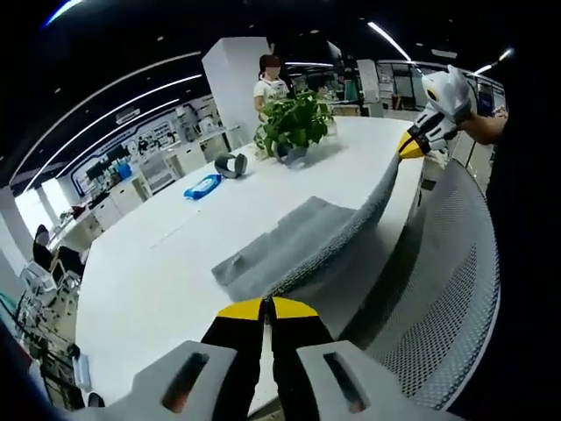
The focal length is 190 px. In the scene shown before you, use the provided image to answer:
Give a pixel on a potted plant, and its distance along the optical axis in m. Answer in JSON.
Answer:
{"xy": [294, 123], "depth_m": 0.717}

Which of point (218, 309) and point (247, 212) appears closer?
point (218, 309)

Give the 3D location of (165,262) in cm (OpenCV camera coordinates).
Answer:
(-31.1, 14.0, 44.8)

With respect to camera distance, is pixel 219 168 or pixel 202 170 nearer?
pixel 219 168

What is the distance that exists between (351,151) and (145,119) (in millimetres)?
6206

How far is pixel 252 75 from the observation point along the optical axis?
2827 mm

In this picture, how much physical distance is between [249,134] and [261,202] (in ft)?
10.12

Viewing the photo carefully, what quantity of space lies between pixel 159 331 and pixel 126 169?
11.609ft

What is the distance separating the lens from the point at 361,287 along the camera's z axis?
0.905ft

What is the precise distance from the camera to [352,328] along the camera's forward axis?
0.22 meters

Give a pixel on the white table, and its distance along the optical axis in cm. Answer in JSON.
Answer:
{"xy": [158, 281], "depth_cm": 39.3}

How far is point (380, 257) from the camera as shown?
312 mm

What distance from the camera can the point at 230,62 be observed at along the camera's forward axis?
8.197ft

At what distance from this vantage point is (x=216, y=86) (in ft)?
10.30

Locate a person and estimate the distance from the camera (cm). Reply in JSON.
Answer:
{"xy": [270, 83], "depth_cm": 149.6}

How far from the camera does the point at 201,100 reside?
4.77m

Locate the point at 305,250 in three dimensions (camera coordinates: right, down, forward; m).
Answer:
(0.064, 0.077, 0.379)

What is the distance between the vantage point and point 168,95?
4.24 m

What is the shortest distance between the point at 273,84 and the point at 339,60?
822 mm

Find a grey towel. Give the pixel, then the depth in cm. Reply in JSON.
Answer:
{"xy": [289, 241], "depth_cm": 41.1}
